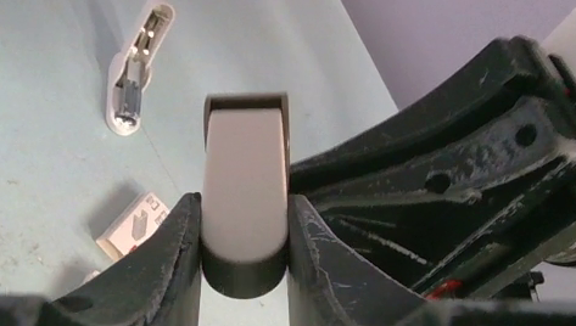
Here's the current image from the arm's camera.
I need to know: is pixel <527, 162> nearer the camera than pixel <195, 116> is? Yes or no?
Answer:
yes
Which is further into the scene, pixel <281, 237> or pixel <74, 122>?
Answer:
pixel <74, 122>
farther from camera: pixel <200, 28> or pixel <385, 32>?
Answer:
pixel <385, 32>
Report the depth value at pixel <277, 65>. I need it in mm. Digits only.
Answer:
597
